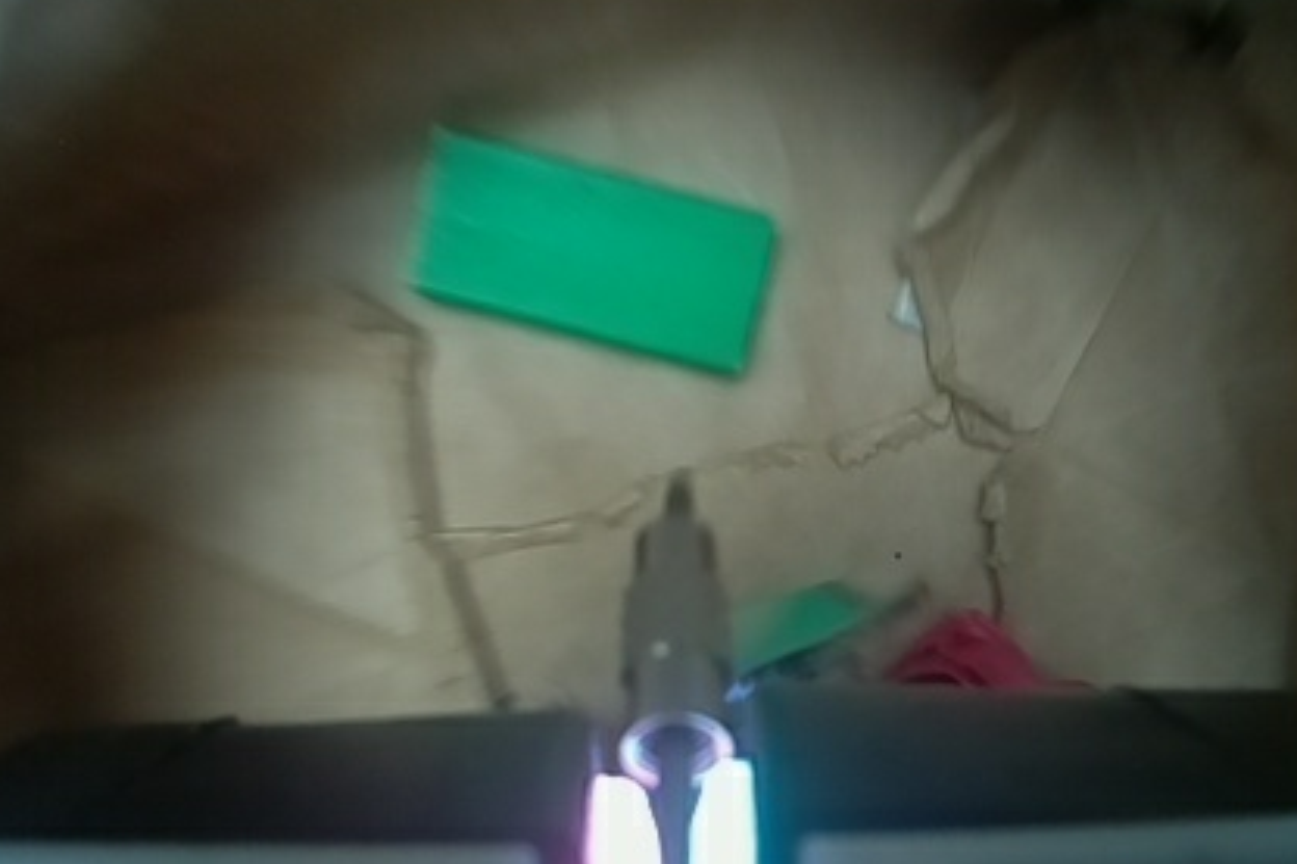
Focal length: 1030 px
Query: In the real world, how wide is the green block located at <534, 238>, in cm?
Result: 2.8 centimetres.
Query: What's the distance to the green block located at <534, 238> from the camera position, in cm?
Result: 18.1 centimetres.
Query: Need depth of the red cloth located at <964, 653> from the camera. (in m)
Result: 0.184 metres.
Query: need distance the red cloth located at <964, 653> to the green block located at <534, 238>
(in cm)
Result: 10.7 centimetres.
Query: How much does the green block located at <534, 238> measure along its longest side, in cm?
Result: 6.2 centimetres.
